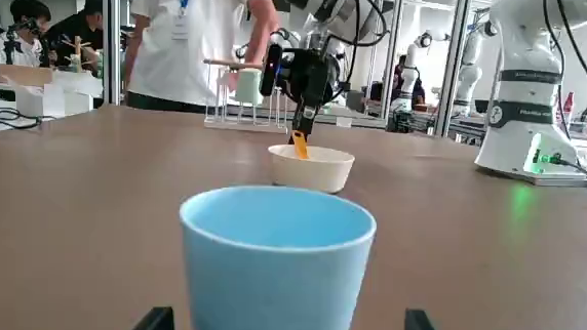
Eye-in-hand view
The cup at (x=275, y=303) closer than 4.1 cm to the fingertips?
yes

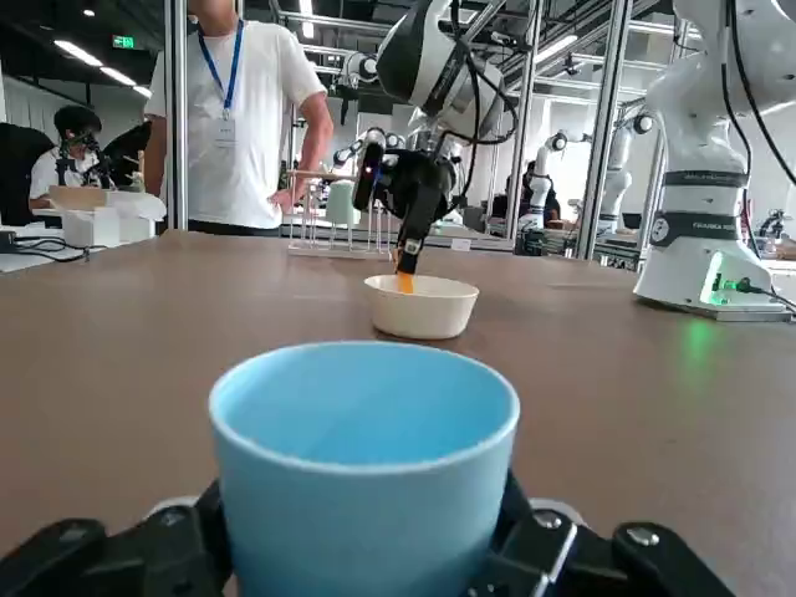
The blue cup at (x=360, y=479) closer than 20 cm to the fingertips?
yes

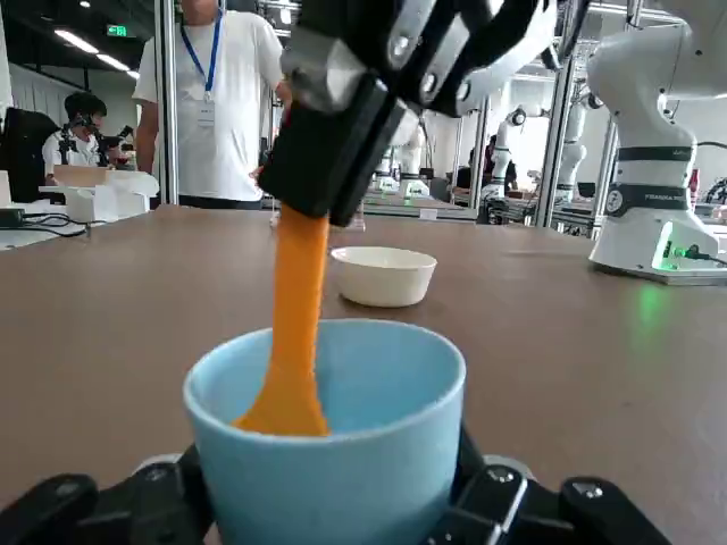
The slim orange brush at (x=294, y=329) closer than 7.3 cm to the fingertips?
yes

